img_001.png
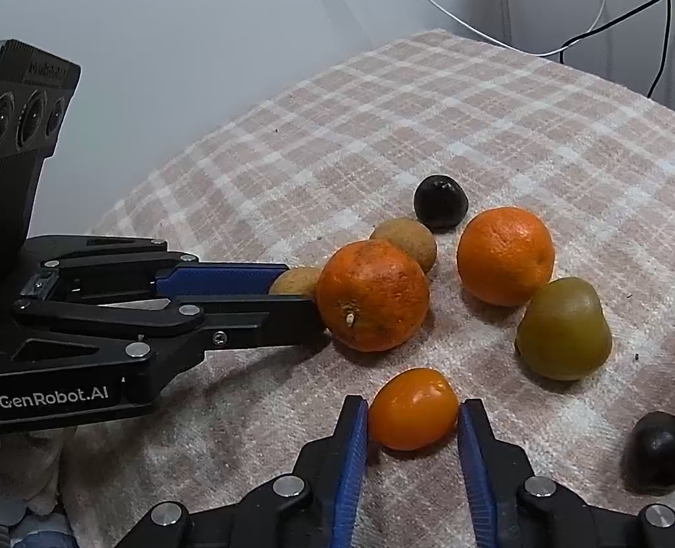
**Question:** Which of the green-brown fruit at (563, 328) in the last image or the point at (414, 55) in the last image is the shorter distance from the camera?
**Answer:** green-brown fruit at (563, 328) in the last image

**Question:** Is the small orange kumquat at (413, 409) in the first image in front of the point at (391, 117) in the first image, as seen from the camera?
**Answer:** Yes.

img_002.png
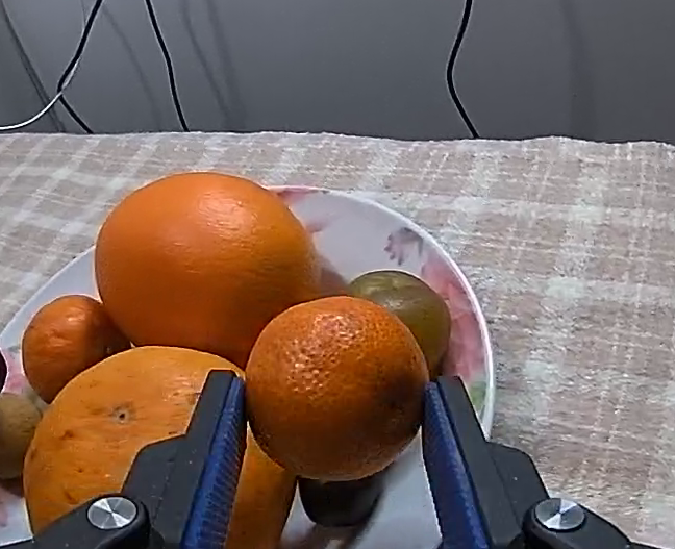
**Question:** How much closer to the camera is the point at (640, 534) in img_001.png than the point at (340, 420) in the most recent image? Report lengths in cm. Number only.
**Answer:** 6.4

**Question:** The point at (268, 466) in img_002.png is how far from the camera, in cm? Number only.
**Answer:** 14.8

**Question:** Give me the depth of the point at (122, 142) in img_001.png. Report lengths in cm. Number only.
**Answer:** 31.2

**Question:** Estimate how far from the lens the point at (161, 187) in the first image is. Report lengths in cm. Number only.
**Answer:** 29.9

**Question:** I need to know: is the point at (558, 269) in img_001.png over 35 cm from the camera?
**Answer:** No.

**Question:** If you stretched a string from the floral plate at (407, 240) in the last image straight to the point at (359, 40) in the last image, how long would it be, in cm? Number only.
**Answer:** 28.6

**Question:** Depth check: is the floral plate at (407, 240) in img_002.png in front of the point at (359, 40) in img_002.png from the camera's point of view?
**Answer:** Yes.

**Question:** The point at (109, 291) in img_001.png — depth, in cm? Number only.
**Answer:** 15.6

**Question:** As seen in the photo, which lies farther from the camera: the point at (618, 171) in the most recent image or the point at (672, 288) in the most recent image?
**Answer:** point at (618, 171) in the most recent image

